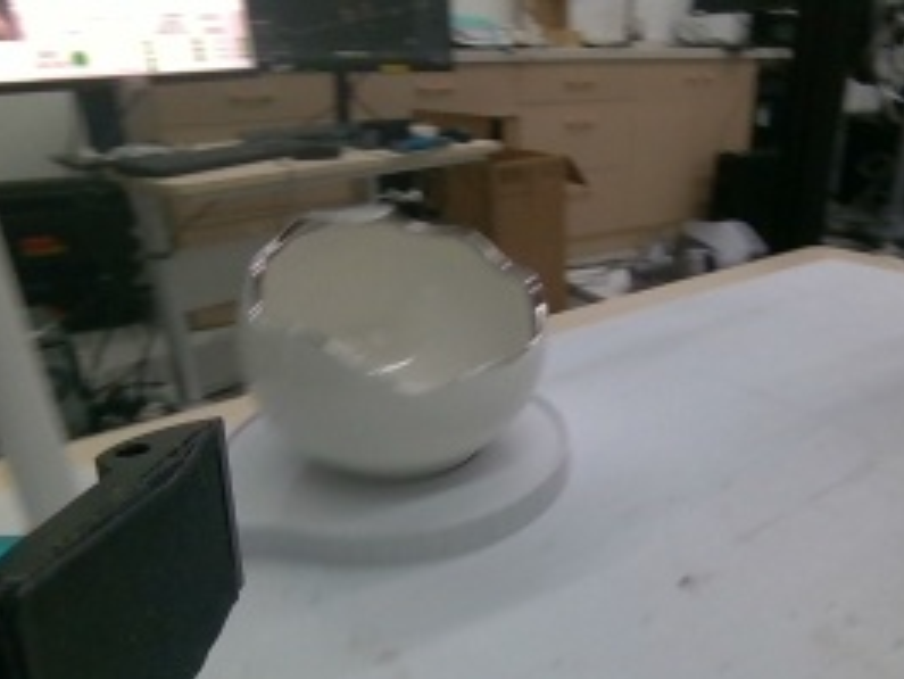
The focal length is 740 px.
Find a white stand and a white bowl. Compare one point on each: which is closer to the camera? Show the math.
White stand: pixel (315, 513), depth: about 30.7 cm
White bowl: pixel (390, 336), depth: about 37.1 cm
Depths: 30.7 < 37.1
Answer: white stand
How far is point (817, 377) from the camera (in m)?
0.463
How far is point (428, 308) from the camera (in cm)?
36.9
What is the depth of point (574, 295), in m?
2.824
